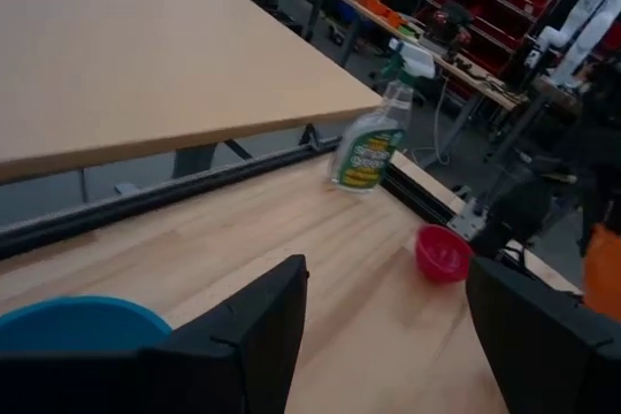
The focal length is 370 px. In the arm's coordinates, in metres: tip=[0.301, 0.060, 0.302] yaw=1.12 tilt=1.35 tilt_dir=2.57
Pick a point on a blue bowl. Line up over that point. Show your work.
Blue bowl: at (79, 322)
Where the gripper would land: below the image
Gap right in the image ≈ -0.138 m
Gap up in the image ≈ 0.114 m
Image right, in the arm's axes = (cos(yaw), sin(yaw)) = (cos(1.12), sin(1.12)) = (0.436, 0.900)
Image up, in the arm's axes = (-sin(yaw), cos(yaw)) = (-0.900, 0.436)
Move = gap right · image right + gap up · image up = -0.138 · (0.436, 0.900) + 0.114 · (-0.900, 0.436) = (-0.163, -0.074) m
Target = tip + move = (0.301, 0.060) + (-0.163, -0.074) = (0.138, -0.014) m
Distance to move = √((-0.163)² + (-0.074)²) = 0.179 m
Lined up to begin with (within 0.02 m)? 0.179 ≥ 0.02, so no
